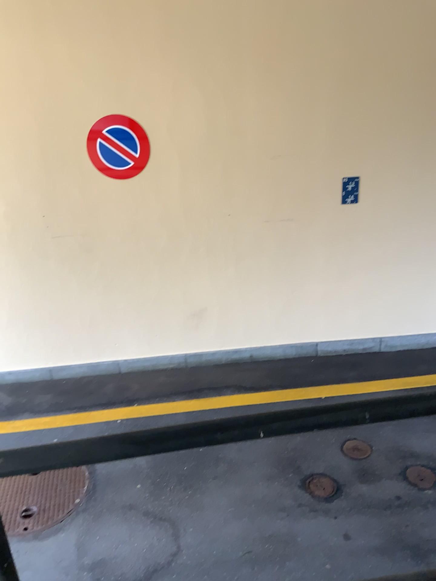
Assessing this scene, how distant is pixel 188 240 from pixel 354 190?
1.48m

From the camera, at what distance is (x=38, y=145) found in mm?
3836

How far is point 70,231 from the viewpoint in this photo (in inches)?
161

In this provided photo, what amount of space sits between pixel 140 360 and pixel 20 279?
130 cm

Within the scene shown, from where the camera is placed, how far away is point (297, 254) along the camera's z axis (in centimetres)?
431

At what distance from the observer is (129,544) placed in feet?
9.07

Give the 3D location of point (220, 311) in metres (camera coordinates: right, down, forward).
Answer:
(0.03, 0.25, 4.45)

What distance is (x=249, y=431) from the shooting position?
31.3 inches

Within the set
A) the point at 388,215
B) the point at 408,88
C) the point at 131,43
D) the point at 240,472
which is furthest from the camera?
the point at 388,215

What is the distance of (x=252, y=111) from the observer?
12.6ft

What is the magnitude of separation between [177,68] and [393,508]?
338 centimetres

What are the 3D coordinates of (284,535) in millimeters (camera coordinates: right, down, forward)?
(379, 1428, 2746)

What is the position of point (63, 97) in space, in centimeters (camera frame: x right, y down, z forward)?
(-118, -143, 371)

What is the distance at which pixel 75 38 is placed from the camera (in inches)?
141

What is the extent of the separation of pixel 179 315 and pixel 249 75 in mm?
2117

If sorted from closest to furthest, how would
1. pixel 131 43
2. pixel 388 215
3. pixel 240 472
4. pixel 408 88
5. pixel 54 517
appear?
pixel 54 517 → pixel 240 472 → pixel 131 43 → pixel 408 88 → pixel 388 215

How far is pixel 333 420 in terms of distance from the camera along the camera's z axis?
2.58 ft

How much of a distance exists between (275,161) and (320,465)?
2.37 metres

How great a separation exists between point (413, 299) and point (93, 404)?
10.0 ft

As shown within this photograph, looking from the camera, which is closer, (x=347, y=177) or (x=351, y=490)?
(x=351, y=490)

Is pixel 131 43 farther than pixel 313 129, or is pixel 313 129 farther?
pixel 313 129

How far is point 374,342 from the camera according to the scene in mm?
4562

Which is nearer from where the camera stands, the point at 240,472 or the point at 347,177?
the point at 240,472
